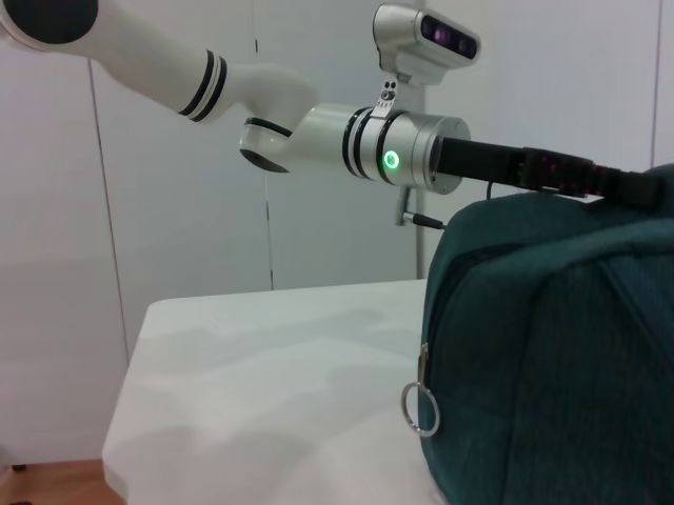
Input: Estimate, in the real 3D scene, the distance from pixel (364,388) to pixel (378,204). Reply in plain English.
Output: I'd say 1.01m.
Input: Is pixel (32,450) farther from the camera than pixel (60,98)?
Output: yes
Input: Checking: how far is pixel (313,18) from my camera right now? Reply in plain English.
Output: Depth: 1.36m.
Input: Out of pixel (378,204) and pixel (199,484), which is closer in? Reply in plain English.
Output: Pixel (199,484).
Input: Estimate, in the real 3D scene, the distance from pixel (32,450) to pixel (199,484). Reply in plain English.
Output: Around 1.52m.
